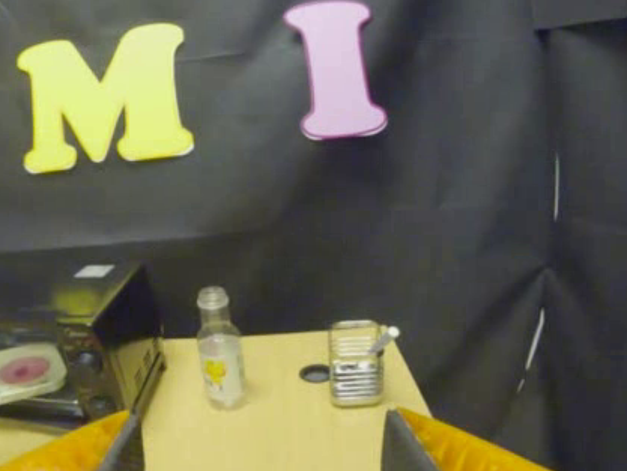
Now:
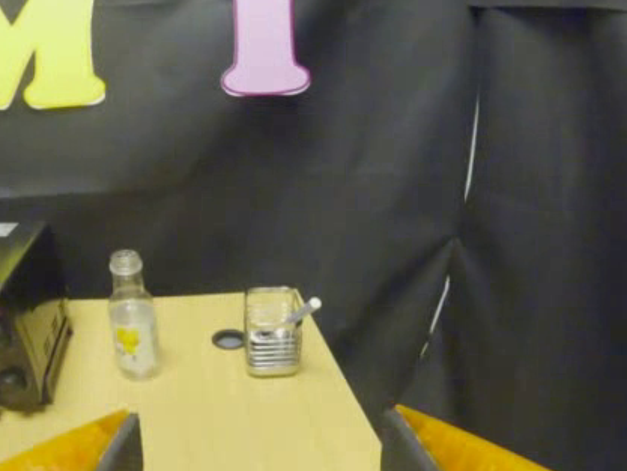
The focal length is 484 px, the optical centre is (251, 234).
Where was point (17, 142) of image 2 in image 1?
[114, 192]
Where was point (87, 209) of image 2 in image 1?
[184, 254]
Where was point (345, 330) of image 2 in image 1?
[440, 365]
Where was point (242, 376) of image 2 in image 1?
[326, 407]
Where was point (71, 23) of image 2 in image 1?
[156, 78]
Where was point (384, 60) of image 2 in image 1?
[458, 93]
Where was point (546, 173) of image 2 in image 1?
[626, 192]
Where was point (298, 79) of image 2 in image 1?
[375, 118]
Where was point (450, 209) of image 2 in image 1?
[540, 240]
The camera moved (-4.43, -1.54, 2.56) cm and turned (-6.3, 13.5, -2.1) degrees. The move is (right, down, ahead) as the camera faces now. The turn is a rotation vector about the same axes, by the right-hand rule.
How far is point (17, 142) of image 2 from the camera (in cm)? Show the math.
Same point in image 1: (114, 192)
Lens distortion: too large to triangulate
Depth ~ 80.0 cm
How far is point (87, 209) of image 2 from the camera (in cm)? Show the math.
Same point in image 1: (184, 254)
Lens distortion: too large to triangulate
Depth ~ 87.2 cm
